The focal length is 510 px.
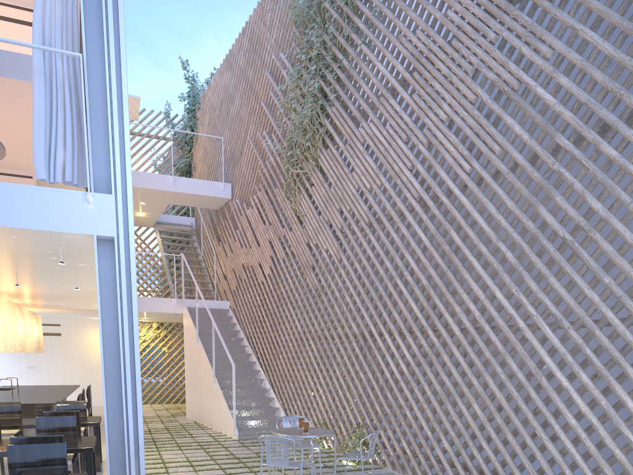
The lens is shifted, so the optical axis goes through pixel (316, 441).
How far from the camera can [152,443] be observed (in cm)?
433

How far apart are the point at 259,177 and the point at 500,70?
3.34 m

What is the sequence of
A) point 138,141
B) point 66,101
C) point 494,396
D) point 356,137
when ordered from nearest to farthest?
point 66,101
point 494,396
point 356,137
point 138,141

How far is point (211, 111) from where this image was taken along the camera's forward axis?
6.49 meters

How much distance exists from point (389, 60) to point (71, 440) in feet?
9.66

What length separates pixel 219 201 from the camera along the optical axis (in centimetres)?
608

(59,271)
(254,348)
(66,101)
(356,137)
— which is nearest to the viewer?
(66,101)

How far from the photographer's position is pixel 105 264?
86.4 inches

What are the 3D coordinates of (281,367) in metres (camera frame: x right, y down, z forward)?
(-0.34, -0.73, 4.94)

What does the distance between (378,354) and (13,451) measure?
2316 mm

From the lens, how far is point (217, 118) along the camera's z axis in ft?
20.6

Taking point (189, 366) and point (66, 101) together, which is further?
point (189, 366)

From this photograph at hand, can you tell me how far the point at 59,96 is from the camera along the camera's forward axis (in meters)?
2.07

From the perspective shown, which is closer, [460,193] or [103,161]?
[103,161]

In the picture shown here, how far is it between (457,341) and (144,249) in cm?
607

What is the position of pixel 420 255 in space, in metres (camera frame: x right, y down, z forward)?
(0.61, -1.10, 3.00)

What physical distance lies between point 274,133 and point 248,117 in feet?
3.14

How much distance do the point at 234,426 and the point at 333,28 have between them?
309 centimetres

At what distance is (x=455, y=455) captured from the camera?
288 cm

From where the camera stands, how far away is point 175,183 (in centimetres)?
571

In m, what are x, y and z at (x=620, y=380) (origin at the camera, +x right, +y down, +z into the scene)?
(1.23, -0.25, 2.06)

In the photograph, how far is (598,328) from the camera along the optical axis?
208cm
